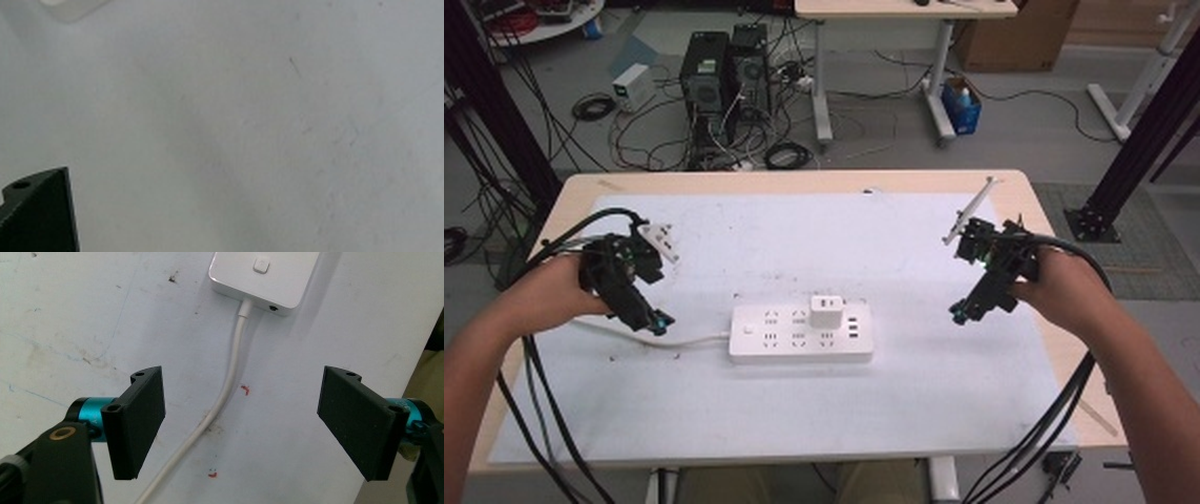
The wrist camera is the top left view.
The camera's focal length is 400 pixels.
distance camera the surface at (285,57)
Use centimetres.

Maybe 24.7 centimetres.

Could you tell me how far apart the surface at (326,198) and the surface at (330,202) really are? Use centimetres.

They're about 0.3 centimetres apart.

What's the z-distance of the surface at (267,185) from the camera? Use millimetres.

I'd say 244 millimetres.

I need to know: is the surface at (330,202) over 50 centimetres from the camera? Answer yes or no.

no

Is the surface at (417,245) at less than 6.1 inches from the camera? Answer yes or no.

no

